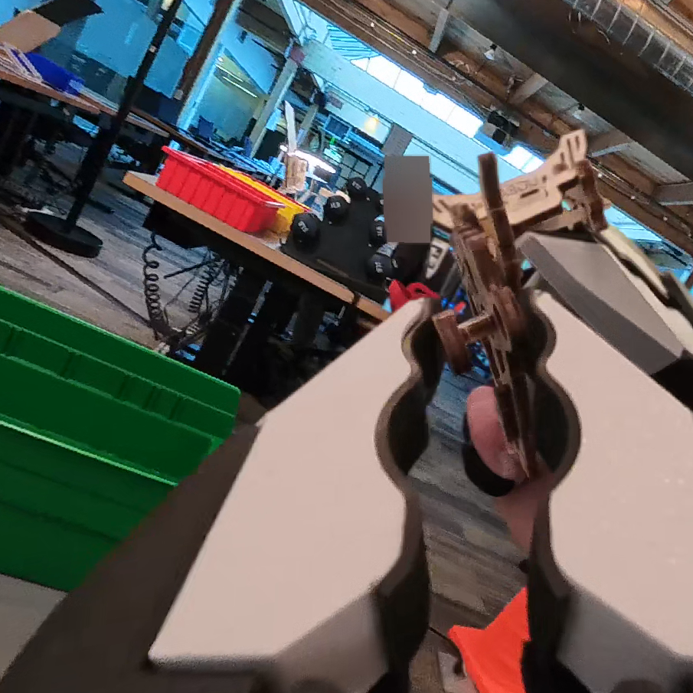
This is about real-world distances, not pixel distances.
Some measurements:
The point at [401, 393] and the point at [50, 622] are 2.1 in apart.
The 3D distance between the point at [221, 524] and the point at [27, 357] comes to 22.5 in.
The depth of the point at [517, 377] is 5.2 in.
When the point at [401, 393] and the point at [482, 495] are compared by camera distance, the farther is the point at [482, 495].
